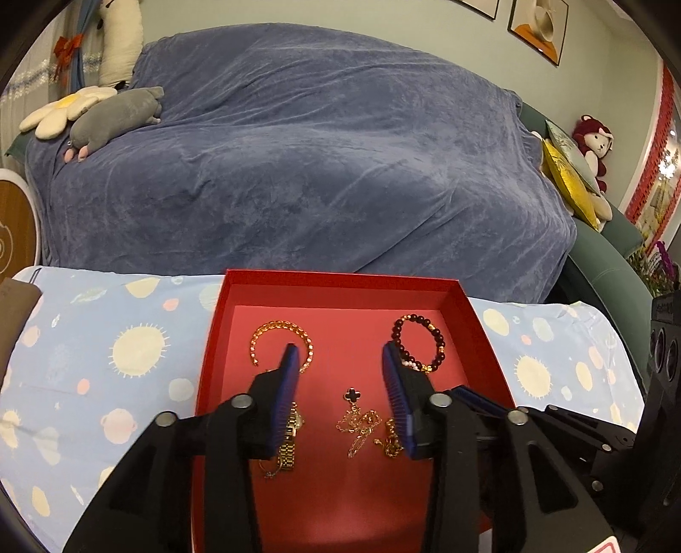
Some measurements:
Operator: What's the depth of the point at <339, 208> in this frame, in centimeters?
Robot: 64.8 centimeters
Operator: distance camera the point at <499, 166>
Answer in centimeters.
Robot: 87.6 centimeters
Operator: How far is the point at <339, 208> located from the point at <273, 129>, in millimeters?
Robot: 390 millimeters
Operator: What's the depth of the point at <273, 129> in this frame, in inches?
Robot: 28.7 inches
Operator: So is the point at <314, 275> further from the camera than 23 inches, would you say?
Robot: no
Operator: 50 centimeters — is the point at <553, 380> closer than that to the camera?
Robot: yes
